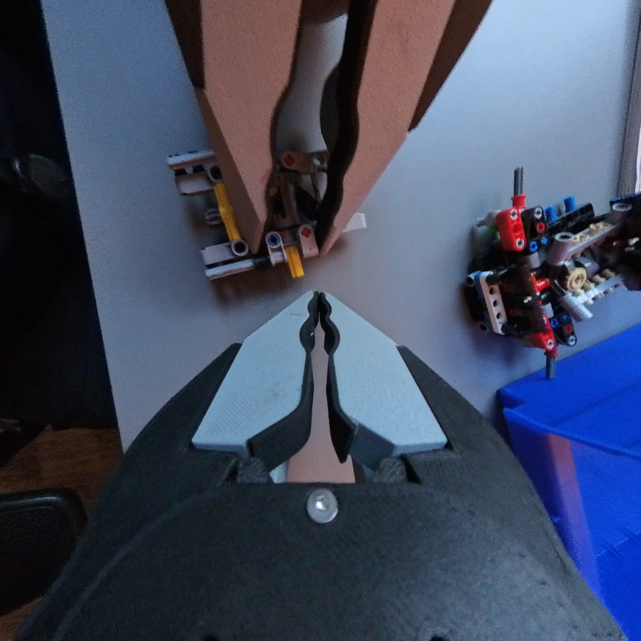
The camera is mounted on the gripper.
Query: Pixel column 11, row 490: less than 40 cm from camera?
(A) Yes (B) No
Result: (B) No
Query: Pixel column 353, row 407: less than 10 cm from camera?
(A) No (B) Yes
Result: (B) Yes
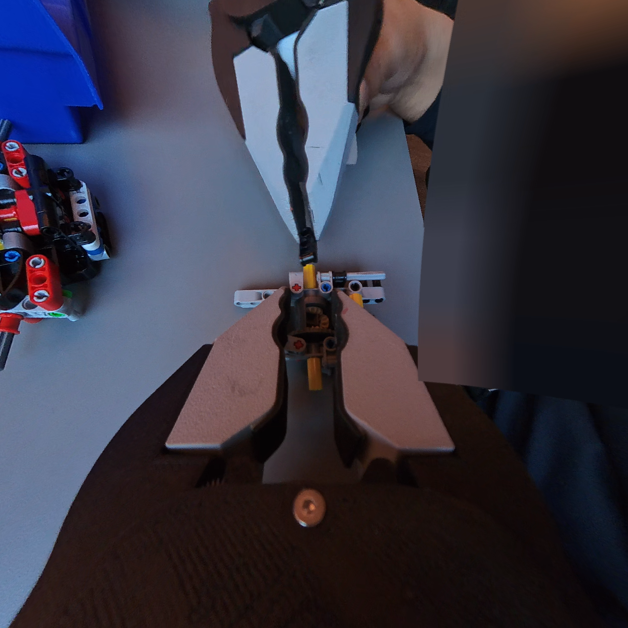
Query: Pixel column 296, row 226: less than 30 cm from camera?
(A) No (B) Yes
Result: (B) Yes
Query: Pixel column 63, row 427: less than 5 cm from camera?
(A) No (B) Yes
Result: (A) No
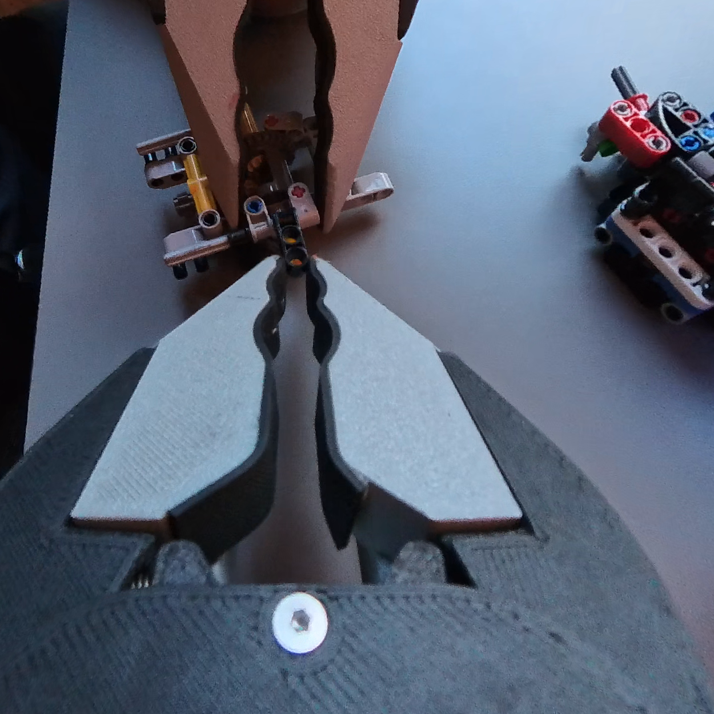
Query: Pixel column 243, row 299: less than 20 cm from camera?
(A) No (B) Yes
Result: (B) Yes
Query: Pixel column 470, row 253: less than 30 cm from camera?
(A) Yes (B) No
Result: (A) Yes
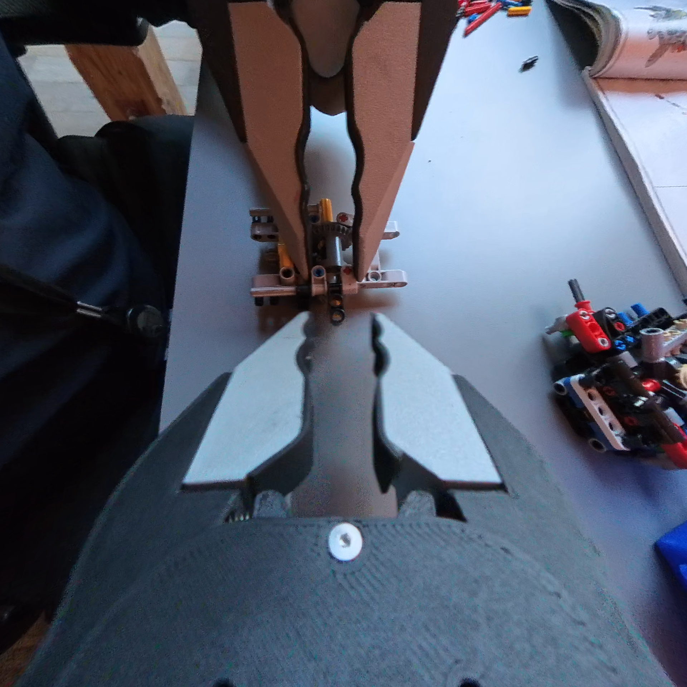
Query: Pixel column 672, row 375: less than 9.1 cm from camera?
(A) No (B) Yes
Result: (A) No
Query: Pixel column 199, row 168: less than 40 cm from camera?
(A) Yes (B) No
Result: (A) Yes
